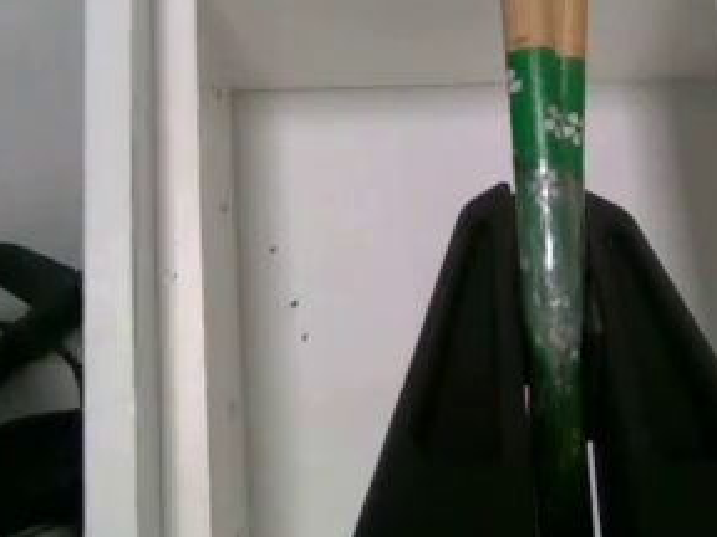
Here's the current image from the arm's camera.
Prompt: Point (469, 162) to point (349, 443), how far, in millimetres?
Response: 180 mm

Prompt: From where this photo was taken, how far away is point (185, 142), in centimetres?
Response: 34.9 cm

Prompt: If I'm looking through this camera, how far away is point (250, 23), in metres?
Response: 0.420 m

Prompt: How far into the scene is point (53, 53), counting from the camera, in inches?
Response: 35.7 in

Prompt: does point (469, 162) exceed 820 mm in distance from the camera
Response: no

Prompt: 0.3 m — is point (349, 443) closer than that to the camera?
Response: no

